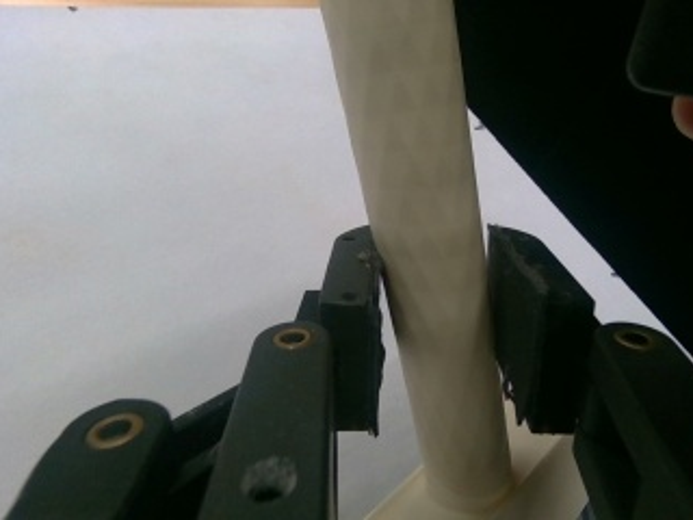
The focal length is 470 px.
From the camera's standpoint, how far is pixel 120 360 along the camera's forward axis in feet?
0.512

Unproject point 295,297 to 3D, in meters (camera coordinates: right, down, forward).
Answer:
(-0.020, 0.015, 0.188)

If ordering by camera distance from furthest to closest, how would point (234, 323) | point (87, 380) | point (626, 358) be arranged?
1. point (234, 323)
2. point (87, 380)
3. point (626, 358)

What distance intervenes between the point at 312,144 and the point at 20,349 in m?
0.150

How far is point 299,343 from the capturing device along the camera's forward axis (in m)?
0.070

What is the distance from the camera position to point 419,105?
0.071 meters

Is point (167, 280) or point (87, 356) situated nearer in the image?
point (87, 356)

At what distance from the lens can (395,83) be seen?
2.75 inches

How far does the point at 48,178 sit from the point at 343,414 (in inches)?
6.48

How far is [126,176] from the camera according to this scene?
7.78 inches

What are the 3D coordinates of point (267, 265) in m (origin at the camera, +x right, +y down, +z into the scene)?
(-0.031, 0.002, 0.193)

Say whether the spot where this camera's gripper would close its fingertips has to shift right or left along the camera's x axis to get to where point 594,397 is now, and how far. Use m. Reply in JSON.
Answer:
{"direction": "right", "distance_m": 0.018}

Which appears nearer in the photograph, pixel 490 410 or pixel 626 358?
pixel 626 358

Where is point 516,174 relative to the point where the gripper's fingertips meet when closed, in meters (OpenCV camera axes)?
(0.086, -0.055, 0.173)

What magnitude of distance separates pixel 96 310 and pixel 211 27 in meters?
0.184

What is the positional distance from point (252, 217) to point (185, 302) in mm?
48

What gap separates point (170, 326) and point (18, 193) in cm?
7.5

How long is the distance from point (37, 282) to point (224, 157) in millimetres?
91

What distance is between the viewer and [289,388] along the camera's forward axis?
6.1cm

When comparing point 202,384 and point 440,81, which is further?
point 202,384

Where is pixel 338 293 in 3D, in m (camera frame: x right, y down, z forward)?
(-0.001, 0.005, 0.076)

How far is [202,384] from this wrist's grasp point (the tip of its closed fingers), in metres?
0.091

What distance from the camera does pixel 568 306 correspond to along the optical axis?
7.0 cm

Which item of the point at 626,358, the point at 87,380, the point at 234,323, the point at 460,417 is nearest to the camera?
the point at 626,358

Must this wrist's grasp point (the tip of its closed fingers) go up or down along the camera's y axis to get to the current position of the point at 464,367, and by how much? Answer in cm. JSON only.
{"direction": "down", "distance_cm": 1.8}

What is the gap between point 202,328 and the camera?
17.0 centimetres

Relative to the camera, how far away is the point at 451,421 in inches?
3.50
